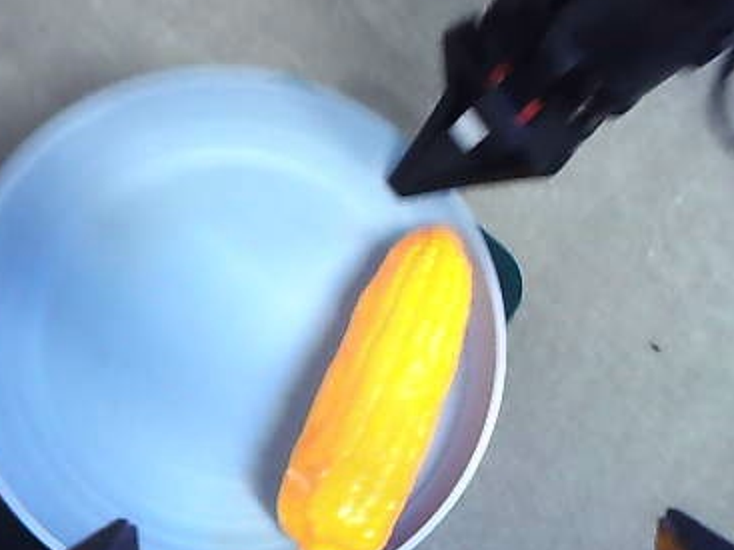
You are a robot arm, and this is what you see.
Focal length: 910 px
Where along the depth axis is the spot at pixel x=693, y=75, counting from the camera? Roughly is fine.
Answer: About 499 mm
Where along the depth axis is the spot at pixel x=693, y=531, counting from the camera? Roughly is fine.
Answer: About 110 mm
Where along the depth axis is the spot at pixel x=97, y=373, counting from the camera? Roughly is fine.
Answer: About 367 mm
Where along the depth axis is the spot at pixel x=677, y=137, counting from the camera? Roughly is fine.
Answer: About 481 mm
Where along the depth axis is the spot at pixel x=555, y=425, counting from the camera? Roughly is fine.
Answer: About 404 mm
